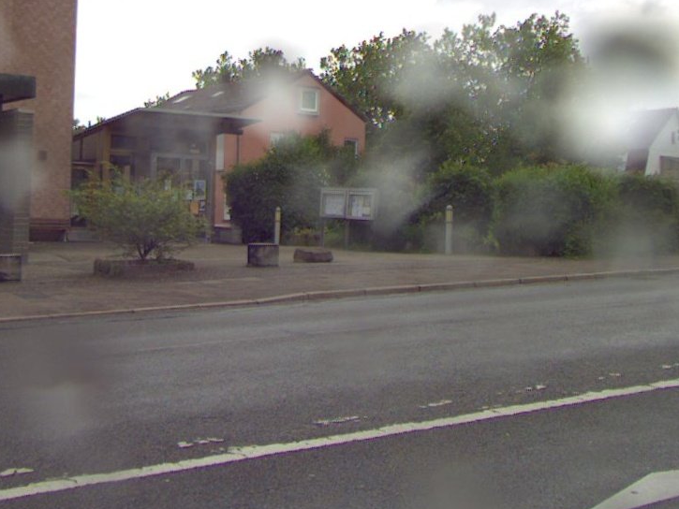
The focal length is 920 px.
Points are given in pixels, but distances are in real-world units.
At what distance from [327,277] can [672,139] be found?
2607 inches

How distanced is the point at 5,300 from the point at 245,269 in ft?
16.5

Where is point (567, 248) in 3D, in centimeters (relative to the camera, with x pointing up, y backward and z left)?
(19, -2226, -514)

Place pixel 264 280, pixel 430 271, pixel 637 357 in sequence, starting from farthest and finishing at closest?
pixel 430 271, pixel 264 280, pixel 637 357

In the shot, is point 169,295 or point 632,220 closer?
point 169,295

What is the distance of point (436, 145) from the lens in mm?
50096

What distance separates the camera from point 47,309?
11.5m

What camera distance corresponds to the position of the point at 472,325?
10.2m

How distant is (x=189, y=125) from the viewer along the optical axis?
30197 mm

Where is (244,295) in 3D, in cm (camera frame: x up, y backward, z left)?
(-56, -1331, 139)

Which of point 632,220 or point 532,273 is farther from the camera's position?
point 632,220

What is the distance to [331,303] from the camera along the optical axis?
1247 centimetres

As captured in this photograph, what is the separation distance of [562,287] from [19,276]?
26.9 ft

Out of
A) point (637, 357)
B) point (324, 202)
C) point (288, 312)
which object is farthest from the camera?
point (324, 202)

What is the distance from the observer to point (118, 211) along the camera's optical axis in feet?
50.5

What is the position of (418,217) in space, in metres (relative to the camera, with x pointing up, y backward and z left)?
(0.97, -25.05, -2.02)

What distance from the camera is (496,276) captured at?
16814 mm

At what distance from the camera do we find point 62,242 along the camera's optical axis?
23.0 meters

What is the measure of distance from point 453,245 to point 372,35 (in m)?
56.5

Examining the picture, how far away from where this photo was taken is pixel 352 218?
27.4 metres

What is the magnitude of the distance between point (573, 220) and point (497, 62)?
49274 millimetres

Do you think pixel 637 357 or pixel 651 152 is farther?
pixel 651 152

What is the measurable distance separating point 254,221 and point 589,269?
14.3 metres
